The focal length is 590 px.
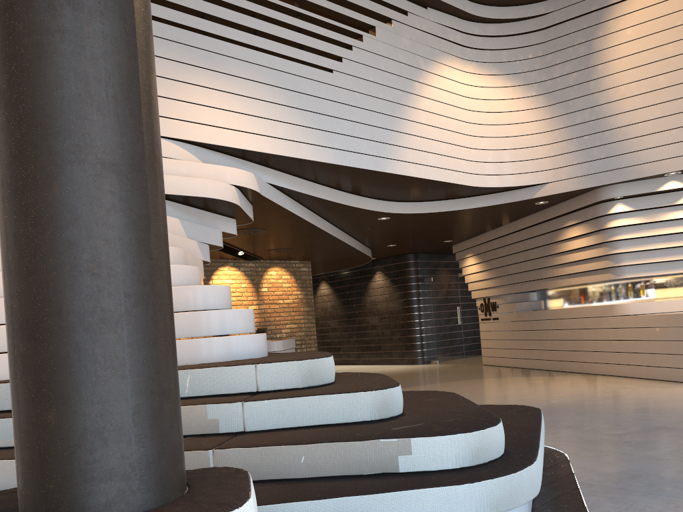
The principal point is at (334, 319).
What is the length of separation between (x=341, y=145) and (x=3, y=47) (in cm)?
558

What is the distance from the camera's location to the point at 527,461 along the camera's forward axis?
2800 millimetres

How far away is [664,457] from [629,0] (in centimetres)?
644

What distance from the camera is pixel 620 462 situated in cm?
403

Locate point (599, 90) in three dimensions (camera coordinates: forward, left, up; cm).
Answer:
(791, -356, 309)

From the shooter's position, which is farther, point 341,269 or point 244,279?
point 341,269

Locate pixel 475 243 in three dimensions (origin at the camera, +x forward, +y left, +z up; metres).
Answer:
(12.20, -2.92, 1.58)

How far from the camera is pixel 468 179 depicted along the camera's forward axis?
815 centimetres

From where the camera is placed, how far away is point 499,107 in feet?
27.6

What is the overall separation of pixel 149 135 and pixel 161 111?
4.23 m

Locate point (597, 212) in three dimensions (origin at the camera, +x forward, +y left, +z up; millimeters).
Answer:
(8373, -3739, 1528)

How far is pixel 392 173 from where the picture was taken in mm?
7143

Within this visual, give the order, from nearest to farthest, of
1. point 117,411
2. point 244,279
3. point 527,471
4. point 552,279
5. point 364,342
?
point 117,411 → point 527,471 → point 552,279 → point 244,279 → point 364,342

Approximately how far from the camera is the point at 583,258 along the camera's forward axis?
9.01 m

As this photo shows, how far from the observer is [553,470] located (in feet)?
13.1

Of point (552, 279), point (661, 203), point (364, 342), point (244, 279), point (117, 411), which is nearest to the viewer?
point (117, 411)

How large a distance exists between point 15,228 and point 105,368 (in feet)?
1.18

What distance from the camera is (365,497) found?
2.49 meters

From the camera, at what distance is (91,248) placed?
1.26m

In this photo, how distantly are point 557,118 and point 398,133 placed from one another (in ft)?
8.51

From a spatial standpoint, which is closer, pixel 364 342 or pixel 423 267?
pixel 423 267

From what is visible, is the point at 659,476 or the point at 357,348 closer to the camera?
the point at 659,476

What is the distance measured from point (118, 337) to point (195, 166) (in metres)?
4.45
